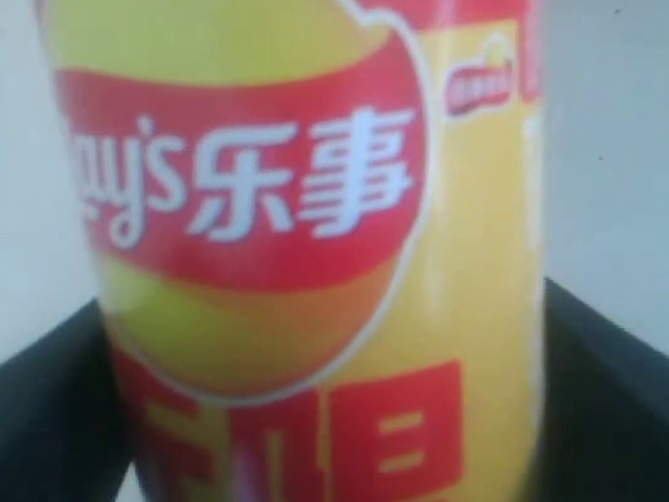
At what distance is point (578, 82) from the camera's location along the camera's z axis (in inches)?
8.04

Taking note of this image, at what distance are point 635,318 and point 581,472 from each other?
0.15 meters

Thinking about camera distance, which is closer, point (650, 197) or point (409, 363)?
point (409, 363)

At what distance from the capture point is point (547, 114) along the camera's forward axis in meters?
0.20

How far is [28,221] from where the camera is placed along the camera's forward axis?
191 mm

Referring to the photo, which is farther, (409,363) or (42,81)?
(42,81)

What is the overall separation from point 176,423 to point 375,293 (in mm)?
31

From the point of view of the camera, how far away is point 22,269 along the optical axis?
19.3 centimetres

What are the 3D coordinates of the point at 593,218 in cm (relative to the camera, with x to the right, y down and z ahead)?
(8.8, -1.1, 21.4)

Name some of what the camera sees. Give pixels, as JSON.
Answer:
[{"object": "tube", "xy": [306, 218]}]

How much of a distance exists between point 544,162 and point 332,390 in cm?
15.5

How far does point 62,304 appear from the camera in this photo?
19.7 centimetres

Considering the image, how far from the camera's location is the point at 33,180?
0.19 m

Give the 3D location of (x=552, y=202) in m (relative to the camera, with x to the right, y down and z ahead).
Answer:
(0.073, -0.017, 0.211)

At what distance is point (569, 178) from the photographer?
0.21m

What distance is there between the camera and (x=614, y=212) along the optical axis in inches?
8.44

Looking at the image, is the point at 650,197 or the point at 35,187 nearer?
the point at 35,187
